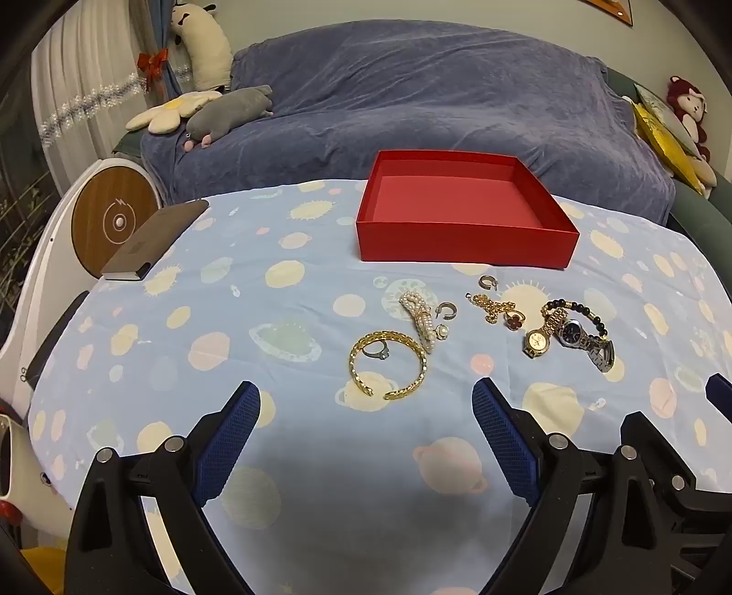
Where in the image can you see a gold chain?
[489, 305]

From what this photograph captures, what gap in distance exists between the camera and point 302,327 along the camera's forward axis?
24.7cm

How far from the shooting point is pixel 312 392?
20.4 cm

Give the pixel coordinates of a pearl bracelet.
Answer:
(418, 318)

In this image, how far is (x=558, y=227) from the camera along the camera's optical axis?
10.89 inches

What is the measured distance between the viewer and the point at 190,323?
0.261 metres

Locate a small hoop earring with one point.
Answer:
[445, 309]

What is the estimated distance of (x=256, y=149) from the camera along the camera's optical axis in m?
0.814

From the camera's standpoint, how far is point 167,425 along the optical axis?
18.4cm

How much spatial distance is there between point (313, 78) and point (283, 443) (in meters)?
1.472

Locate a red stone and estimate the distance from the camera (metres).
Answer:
(513, 321), 0.228 metres

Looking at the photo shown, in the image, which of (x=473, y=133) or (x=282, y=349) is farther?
(x=473, y=133)

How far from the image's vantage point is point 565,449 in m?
0.061

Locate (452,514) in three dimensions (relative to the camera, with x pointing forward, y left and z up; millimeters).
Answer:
(136, -52, -128)

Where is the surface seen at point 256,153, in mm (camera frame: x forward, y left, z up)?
(819, 383, 530)

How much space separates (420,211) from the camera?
1.191ft

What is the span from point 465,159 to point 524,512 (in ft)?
1.559

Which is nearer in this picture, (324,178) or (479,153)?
(479,153)

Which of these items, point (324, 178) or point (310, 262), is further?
point (324, 178)

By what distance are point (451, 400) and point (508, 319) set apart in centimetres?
9.4

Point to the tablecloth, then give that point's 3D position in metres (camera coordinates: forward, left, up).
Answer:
(274, 321), at (0.255, 0.087, -0.013)

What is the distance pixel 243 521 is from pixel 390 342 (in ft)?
0.590

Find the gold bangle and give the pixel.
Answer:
(387, 364)
